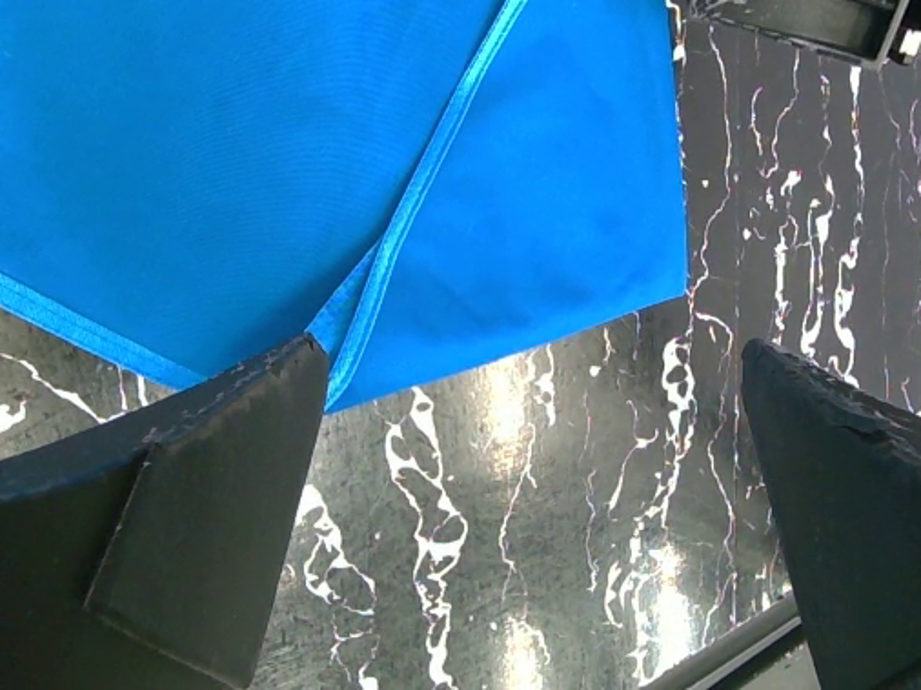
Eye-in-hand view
### Camera view: the cloth at pixel (283, 88) left or right of the gripper?
(A) right
(B) left
B

### How far ahead of your fingertips is the cloth at pixel (283, 88), counting only the way the gripper faces?
(A) 2.7 in
(B) 5.4 in
B

